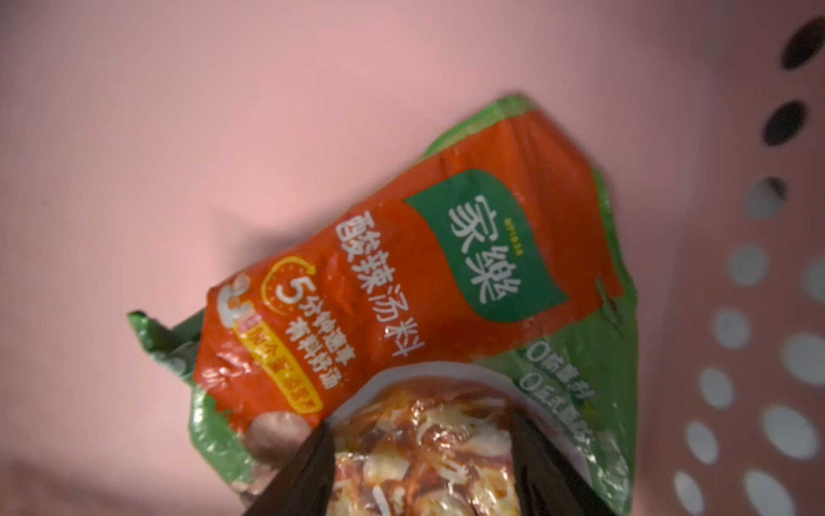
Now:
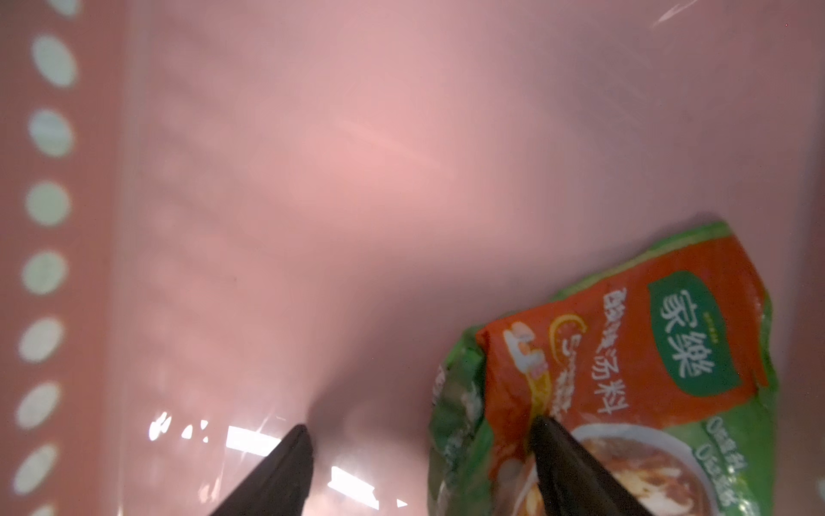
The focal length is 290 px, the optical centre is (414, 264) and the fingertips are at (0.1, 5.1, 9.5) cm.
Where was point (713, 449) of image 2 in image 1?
[544, 378]
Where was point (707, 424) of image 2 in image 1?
[526, 352]
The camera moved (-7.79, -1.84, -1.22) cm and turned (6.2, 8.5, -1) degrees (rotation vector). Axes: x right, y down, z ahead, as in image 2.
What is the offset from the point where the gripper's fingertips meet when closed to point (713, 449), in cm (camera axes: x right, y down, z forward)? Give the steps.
In image 1: (544, 378)
Lens distortion: small
With the camera's turn undone = (544, 378) rotated by (-6.2, -8.5, 1) degrees = (498, 411)
Parallax in x = 498 − 713 = -215 px
Pixels from centre = 498 − 414 = 84 px
Depth = (focal length × move right − pixels from centre × move ahead) / parallax = (290 × (-7.79) − 84 × (-1.22)) / (-215) = (-2259.1 − (-102.48)) / (-215) = -2156.62 / (-215) = 10.0 cm
Right of the camera ≈ 10.4 cm
Down from the camera ≈ 6.0 cm
Offset = (right, down, depth) − fingertips = (10.4, 6.0, 10.0) − (0.1, 5.1, 9.5) = (10.3, 0.9, 0.5) cm
Between the fingers? no
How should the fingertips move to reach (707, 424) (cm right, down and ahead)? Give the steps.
In image 1: (526, 352)
Lens distortion: small
With the camera's turn undone = (526, 352) rotated by (-6.2, -8.5, 1) degrees = (480, 384)
Parallax in x = 480 − 707 = -227 px
Pixels from centre = 480 − 414 = 66 px
Depth = (focal length × move right − pixels from centre × move ahead) / parallax = (290 × (-7.79) − 66 × (-1.22)) / (-227) = (-2259.1 − (-80.52)) / (-227) = -2178.58 / (-227) = 9.6 cm
Right of the camera ≈ 9.7 cm
Down from the camera ≈ 4.9 cm
Offset = (right, down, depth) − fingertips = (9.7, 4.9, 9.6) − (0.1, 5.1, 9.5) = (9.6, -0.2, 0.1) cm
Between the fingers? no
